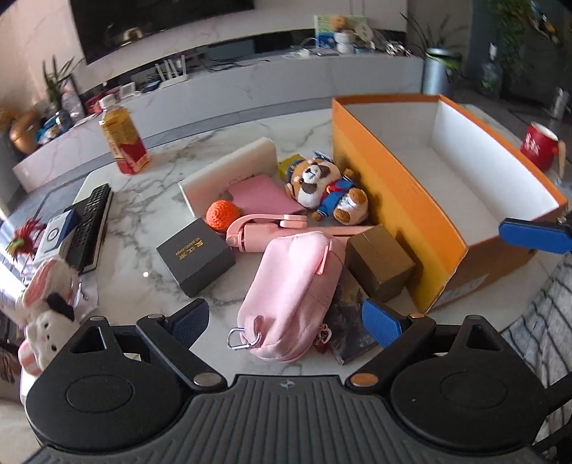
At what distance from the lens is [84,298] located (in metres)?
0.290

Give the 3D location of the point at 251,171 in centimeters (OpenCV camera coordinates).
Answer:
(-4.8, -9.1, 35.5)

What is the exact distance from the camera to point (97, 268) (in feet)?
1.073

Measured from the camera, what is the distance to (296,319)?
20.0 cm

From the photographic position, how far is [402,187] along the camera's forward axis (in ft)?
0.715

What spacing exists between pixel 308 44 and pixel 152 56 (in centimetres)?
106.1

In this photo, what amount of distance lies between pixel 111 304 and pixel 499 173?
1.809 feet

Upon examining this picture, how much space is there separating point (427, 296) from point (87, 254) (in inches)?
17.59

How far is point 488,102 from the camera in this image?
56.34 inches

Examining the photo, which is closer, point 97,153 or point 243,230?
point 243,230

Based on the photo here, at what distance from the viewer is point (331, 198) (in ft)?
0.959

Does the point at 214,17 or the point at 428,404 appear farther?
the point at 214,17

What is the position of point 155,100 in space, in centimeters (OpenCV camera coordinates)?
(-83.1, -87.9, 138.7)

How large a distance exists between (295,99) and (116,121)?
135.1 centimetres

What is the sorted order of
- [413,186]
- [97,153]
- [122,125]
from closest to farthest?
1. [413,186]
2. [122,125]
3. [97,153]

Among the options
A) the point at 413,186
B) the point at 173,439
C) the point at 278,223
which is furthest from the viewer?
the point at 278,223

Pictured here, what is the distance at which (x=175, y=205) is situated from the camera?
39.0cm

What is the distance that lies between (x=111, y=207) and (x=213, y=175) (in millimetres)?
246

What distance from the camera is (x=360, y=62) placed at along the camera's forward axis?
1.339 metres

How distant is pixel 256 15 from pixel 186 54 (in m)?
0.519

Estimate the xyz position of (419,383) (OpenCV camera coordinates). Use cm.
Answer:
(3.3, 3.6, 5.4)

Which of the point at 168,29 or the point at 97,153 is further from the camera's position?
the point at 97,153

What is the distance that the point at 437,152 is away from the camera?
1.289 ft
